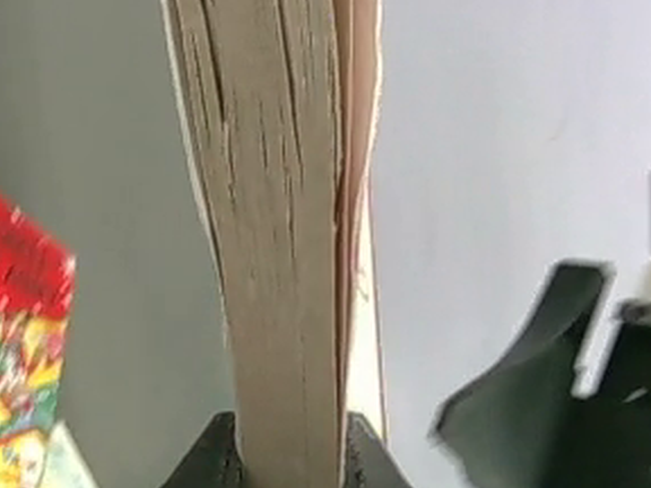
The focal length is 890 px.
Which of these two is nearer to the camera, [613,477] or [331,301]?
[331,301]

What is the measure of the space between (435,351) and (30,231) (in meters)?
0.476

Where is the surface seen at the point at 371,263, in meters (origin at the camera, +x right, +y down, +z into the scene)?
(0.040, 0.018, 0.778)

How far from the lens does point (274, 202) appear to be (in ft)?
0.375

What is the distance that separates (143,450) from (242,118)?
0.461 m

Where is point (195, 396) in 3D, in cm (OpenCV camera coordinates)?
(-9.0, 10.6, 60.4)

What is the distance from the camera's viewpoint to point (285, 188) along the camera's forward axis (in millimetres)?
114

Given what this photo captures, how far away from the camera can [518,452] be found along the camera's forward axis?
307 mm

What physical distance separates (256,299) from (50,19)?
1.275 ft

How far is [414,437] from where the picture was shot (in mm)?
824

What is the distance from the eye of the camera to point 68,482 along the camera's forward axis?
39.8cm

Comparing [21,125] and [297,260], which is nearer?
[297,260]

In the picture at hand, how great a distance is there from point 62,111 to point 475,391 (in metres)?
0.288

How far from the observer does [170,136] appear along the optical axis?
1.878ft

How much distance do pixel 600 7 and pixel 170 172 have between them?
34.2 cm

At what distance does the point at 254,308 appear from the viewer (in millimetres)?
117

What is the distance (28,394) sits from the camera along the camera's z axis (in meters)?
0.361

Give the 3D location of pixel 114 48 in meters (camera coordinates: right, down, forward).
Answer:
(-0.122, -0.112, 0.514)

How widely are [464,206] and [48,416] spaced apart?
455mm

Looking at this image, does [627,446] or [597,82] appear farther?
[597,82]

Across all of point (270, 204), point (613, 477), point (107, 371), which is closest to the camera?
point (270, 204)

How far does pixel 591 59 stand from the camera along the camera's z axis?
0.685 meters

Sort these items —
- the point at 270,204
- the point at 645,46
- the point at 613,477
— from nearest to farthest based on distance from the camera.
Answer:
the point at 270,204
the point at 613,477
the point at 645,46
